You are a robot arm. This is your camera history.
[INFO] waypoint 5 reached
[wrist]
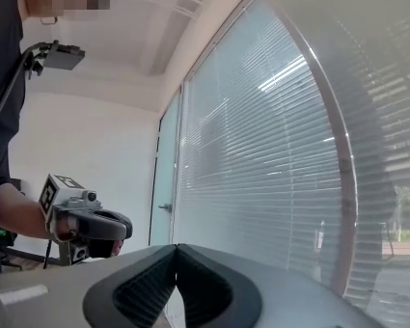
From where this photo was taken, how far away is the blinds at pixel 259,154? 0.571 meters
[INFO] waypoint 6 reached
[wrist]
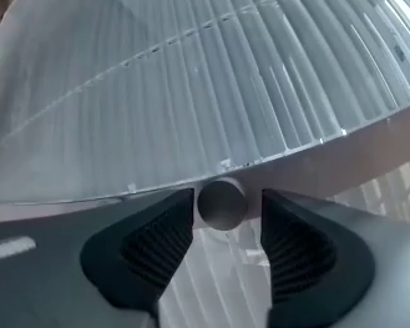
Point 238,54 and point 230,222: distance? 0.136 meters
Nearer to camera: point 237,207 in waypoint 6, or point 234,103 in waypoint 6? point 237,207 in waypoint 6
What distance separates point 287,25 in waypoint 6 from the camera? 0.132 meters
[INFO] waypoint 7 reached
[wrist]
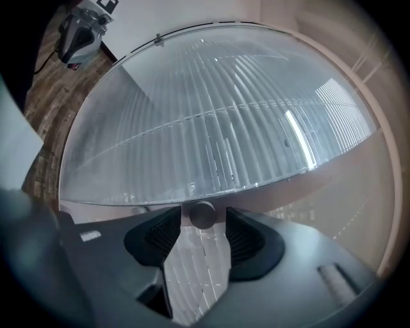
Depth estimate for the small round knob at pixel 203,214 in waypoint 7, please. 0.098 meters
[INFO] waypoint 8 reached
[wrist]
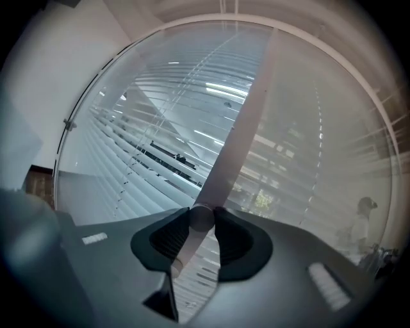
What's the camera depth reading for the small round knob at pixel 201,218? 0.097 meters
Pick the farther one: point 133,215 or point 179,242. point 133,215
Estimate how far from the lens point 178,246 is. 0.073 meters
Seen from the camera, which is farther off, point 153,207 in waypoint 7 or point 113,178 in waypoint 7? point 113,178 in waypoint 7
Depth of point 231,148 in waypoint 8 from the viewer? 0.107 meters
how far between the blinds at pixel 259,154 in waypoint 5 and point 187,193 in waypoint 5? 0.599 meters
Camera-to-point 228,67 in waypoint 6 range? 0.151 meters
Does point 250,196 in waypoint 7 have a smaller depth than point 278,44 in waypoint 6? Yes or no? yes
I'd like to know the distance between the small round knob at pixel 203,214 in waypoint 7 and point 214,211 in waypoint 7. 0.013 meters
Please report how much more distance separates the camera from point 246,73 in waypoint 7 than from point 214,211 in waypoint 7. 0.100 meters
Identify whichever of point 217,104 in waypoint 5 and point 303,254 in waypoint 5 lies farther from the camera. point 217,104 in waypoint 5
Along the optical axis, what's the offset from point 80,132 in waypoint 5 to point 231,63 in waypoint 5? -0.767 meters
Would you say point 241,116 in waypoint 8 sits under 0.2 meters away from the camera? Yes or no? yes
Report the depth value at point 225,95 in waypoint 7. 0.183 meters
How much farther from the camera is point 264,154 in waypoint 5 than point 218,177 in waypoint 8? 0.447 meters
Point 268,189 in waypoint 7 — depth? 0.098 meters
